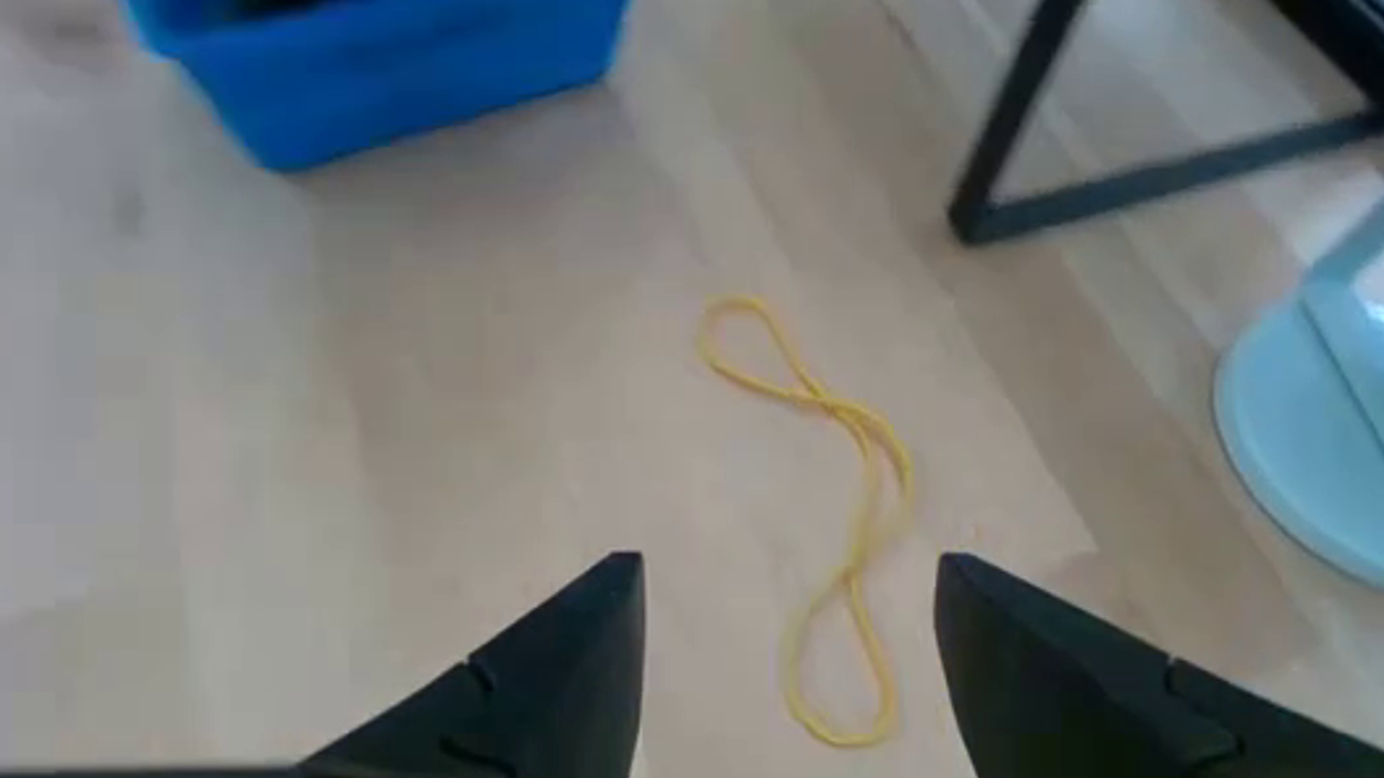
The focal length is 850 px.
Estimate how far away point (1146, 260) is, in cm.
30.2
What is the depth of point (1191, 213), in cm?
31.7
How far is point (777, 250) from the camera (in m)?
0.28
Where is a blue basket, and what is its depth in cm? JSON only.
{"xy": [344, 74], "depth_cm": 25.2}
